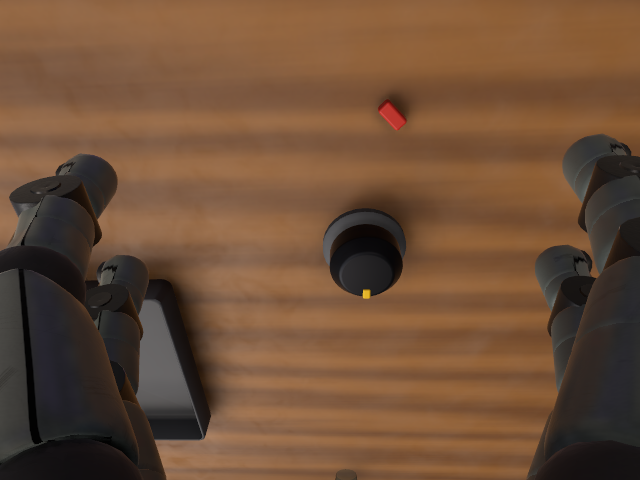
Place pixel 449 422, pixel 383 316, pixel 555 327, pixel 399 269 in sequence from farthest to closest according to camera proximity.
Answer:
1. pixel 449 422
2. pixel 383 316
3. pixel 399 269
4. pixel 555 327

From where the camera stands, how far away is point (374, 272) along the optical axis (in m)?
0.313

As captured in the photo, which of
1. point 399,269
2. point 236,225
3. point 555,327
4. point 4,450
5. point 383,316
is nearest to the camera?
point 4,450

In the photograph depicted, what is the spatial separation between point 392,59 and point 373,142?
56 mm

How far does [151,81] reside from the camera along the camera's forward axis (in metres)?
0.286

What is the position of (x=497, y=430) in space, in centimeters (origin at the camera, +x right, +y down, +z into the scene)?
(20.1, 21.6, 47.9)

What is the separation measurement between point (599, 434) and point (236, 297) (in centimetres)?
35.9

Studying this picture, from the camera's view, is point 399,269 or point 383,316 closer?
point 399,269

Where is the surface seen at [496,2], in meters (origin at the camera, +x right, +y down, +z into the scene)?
(0.106, -0.143, 0.255)

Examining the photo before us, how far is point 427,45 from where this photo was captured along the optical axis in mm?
269

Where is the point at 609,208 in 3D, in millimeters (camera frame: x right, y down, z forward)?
(61, -7, 88)

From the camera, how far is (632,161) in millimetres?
99

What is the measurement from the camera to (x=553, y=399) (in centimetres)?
44.8

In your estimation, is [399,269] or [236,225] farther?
[236,225]

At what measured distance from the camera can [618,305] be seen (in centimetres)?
6.1

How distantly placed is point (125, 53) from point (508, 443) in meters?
0.544

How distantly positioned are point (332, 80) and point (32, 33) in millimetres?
196

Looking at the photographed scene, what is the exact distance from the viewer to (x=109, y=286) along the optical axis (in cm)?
13.0

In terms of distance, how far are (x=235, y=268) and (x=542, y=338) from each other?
295mm

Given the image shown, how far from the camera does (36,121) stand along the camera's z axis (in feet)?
0.997

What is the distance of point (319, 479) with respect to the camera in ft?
1.795

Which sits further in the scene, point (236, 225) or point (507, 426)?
point (507, 426)

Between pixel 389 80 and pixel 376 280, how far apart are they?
5.55 inches
